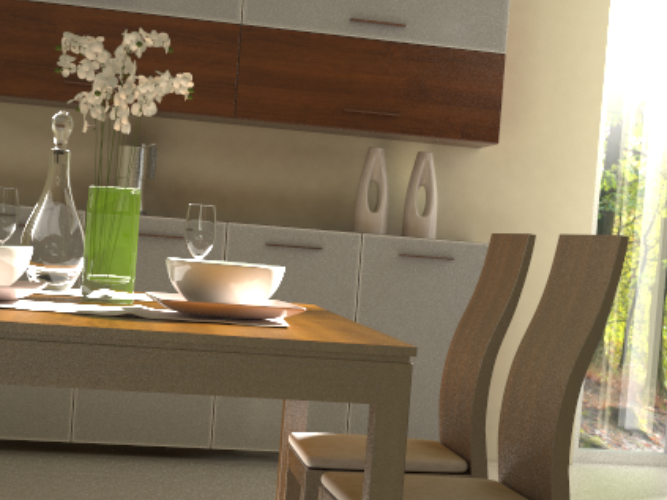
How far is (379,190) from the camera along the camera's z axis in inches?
245

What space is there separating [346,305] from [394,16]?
1.26 m

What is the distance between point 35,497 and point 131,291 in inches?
82.3

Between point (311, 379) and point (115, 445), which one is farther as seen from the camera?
point (115, 445)

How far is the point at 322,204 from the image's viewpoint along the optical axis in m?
6.39

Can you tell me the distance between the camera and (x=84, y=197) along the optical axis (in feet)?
20.5

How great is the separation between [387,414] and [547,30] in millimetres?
4430

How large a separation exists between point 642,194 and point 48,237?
13.2 feet

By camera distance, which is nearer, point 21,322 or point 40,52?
point 21,322

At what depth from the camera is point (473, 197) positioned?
6486 millimetres

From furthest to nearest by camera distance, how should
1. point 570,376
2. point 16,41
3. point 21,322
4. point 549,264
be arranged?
point 549,264, point 16,41, point 570,376, point 21,322

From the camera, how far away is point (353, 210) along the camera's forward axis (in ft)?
21.0

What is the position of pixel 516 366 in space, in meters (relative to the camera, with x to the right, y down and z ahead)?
(0.40, 0.25, 3.00)

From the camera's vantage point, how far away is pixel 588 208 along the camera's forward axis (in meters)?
6.57

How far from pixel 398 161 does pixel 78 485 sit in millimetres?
2152

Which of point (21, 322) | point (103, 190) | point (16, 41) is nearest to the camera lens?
point (21, 322)

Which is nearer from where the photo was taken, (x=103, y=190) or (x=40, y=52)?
(x=103, y=190)

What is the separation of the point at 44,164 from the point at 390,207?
153 centimetres

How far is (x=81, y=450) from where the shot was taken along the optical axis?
603 centimetres

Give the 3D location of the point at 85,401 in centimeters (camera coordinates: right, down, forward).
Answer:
(-103, 63, 592)

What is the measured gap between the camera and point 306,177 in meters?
6.38

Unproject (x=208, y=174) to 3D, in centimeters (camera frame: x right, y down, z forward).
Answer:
(-55, -33, 632)

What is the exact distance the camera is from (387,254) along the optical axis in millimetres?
6085
